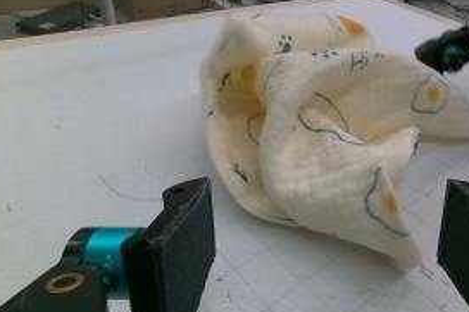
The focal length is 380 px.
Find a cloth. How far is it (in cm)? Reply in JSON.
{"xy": [323, 104], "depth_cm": 20.8}
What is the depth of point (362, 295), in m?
0.164
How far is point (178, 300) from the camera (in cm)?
7.7
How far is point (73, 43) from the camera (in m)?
0.325
